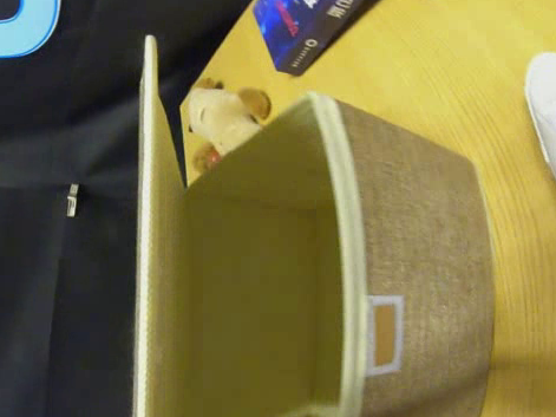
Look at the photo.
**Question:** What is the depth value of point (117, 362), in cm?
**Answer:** 89.2

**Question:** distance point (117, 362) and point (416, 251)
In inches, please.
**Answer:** 38.2

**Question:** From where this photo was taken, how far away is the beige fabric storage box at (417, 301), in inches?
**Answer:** 6.9

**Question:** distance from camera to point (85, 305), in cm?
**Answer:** 93.4

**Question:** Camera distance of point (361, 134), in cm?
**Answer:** 18.4

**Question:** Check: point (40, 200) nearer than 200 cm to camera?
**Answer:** Yes

